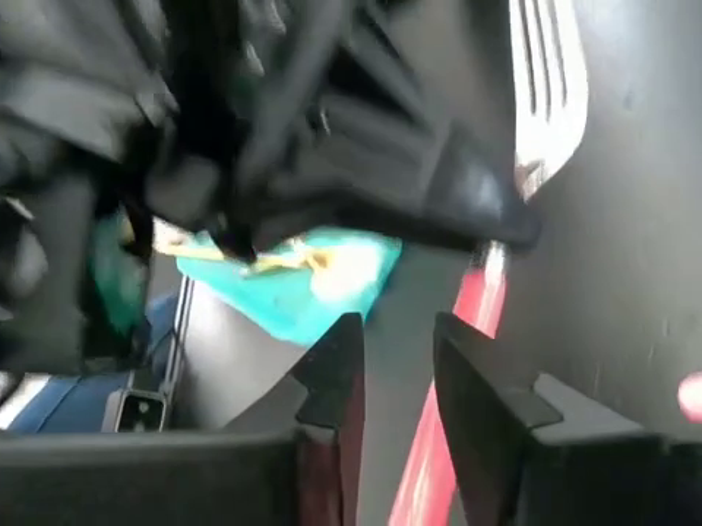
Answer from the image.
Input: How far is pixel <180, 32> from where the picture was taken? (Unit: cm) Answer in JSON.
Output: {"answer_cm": 8.7}
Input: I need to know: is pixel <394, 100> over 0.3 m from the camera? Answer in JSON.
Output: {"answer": false}
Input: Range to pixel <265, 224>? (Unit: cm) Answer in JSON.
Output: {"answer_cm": 12.9}
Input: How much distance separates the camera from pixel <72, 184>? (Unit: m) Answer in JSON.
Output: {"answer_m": 0.096}
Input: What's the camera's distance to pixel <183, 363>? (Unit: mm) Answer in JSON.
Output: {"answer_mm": 478}
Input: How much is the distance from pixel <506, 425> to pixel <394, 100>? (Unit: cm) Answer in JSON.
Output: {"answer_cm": 7.9}
